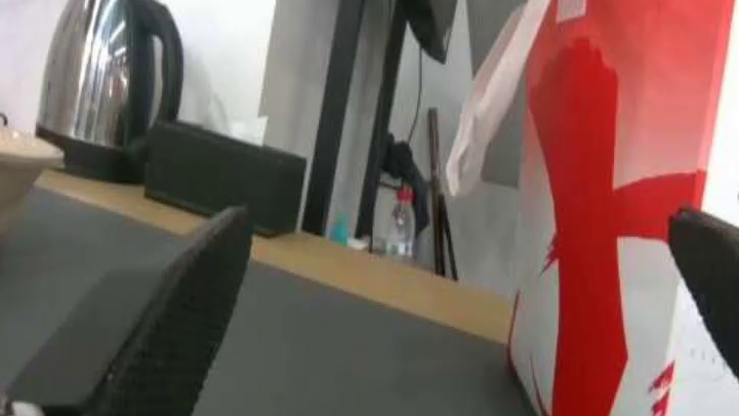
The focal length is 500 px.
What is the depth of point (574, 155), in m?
0.351
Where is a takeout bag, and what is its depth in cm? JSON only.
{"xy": [709, 37], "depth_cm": 27.8}
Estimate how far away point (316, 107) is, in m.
1.110
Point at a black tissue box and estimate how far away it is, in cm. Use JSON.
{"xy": [203, 172], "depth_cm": 76.6}
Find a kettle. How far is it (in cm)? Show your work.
Pixel: (97, 111)
Opposite edges: (47, 65), (180, 91)
Apparent span = √((180 − 47)² + (91 − 65)²) = 136 px
Physical span ≈ 20.1 cm
Depth = focal length × physical span ÷ apparent span = 500 × 20.1 ÷ 136 = 73.9 cm
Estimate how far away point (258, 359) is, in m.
0.395
